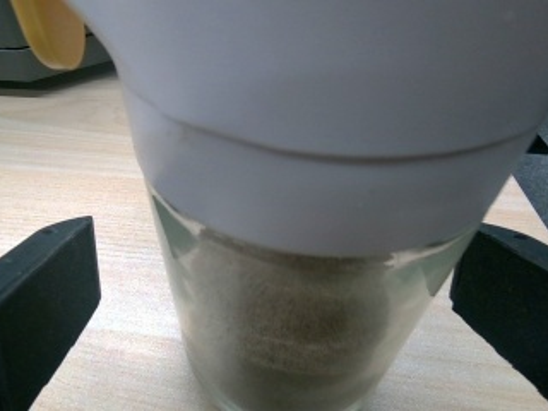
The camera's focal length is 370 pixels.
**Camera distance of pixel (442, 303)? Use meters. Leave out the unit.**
0.145

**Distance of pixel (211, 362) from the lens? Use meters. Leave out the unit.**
0.097

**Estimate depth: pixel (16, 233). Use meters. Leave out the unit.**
0.162

